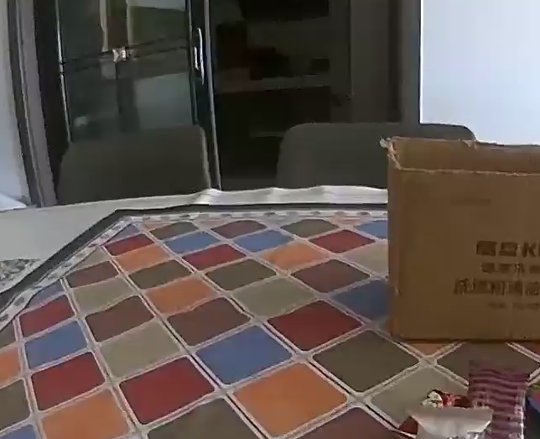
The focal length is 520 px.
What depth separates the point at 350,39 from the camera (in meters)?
1.748

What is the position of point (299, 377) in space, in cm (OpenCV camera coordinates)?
(2.2, 12.3, 39.1)

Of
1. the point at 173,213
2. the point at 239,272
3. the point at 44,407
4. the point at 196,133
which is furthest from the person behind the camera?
the point at 196,133

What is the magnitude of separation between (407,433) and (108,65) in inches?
75.42

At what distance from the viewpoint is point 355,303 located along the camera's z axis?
499 millimetres

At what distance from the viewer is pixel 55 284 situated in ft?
2.098

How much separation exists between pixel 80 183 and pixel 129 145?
141mm

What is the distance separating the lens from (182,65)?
1832 millimetres

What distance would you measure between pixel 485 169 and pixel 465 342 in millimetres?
183

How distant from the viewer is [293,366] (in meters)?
0.407

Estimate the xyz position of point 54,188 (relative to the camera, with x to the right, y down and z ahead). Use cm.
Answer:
(-92.7, -16.8, 208.5)

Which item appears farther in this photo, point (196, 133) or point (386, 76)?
point (386, 76)

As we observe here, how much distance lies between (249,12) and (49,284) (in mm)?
1579

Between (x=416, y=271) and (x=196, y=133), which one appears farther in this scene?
(x=196, y=133)

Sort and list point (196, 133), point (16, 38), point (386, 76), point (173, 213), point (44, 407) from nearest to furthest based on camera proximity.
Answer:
point (44, 407) → point (173, 213) → point (196, 133) → point (386, 76) → point (16, 38)

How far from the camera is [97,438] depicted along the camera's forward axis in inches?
13.63

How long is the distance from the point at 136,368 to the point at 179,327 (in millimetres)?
73

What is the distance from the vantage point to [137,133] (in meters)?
1.126

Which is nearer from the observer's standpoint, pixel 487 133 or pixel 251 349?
pixel 251 349

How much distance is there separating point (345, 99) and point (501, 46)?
0.605 meters

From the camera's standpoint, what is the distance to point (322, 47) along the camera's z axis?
6.305 feet

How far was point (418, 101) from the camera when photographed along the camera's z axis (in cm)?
153.3

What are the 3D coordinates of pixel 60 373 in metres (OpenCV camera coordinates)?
(-0.198, 0.129, 0.434)
